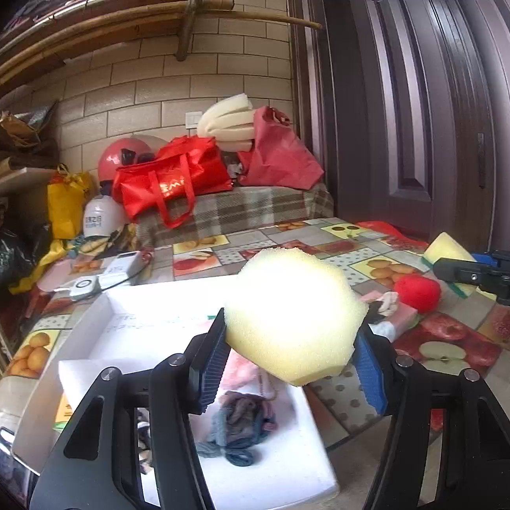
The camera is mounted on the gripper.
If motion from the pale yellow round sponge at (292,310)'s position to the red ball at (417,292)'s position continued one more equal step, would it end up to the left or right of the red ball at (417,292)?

right

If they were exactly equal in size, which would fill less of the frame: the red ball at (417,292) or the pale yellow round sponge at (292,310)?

the red ball

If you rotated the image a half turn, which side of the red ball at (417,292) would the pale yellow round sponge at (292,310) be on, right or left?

right

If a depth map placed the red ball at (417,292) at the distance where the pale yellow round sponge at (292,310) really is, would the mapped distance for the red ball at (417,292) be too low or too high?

too low

